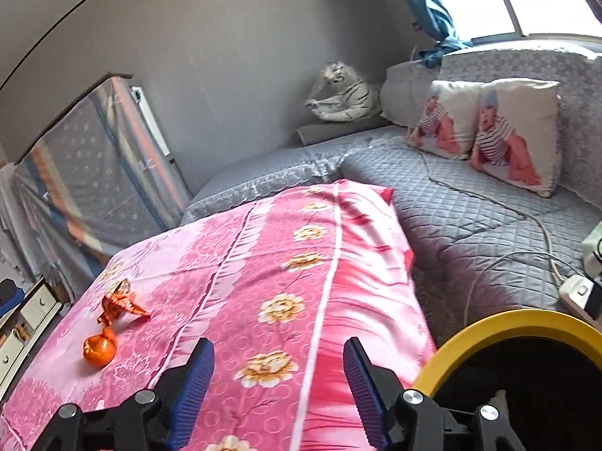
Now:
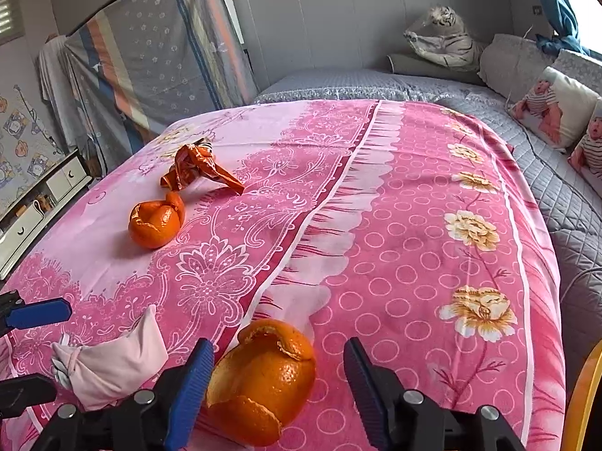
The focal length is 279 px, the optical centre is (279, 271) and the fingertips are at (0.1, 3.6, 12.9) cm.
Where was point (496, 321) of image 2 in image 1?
[276, 372]
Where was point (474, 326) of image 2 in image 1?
[256, 379]
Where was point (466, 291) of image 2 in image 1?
[256, 358]
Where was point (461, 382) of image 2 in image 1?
[242, 415]
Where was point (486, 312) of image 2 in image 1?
[266, 368]
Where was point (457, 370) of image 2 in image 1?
[242, 408]
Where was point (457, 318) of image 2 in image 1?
[243, 377]
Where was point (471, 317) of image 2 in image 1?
[253, 374]
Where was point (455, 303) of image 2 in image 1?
[245, 368]
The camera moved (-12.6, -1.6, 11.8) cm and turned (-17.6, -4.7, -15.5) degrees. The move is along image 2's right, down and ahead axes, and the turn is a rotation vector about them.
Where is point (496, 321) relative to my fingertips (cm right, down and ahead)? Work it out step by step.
Same point in image 1: (276, 372)
Lens distortion: too large to triangulate
Depth ~ 12.6 cm
Right of the camera ~ 12.8 cm
Down from the camera ~ 3.0 cm
From the fingertips = (right, down, depth) - fingertips = (12.8, 3.0, 12.6) - (0.1, 3.6, 12.9) = (12.7, -0.6, -0.3) cm
Is that point where the fingertips would close? no
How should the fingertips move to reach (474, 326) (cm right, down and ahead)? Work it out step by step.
Same point in image 1: (256, 379)
Lens distortion: too large to triangulate
Depth ~ 12.7 cm
Right of the camera ~ 11.0 cm
Down from the camera ~ 3.1 cm
From the fingertips = (right, down, depth) - fingertips = (11.0, 3.1, 12.7) - (0.1, 3.6, 12.9) = (10.9, -0.5, -0.2) cm
Is that point where the fingertips would close? no
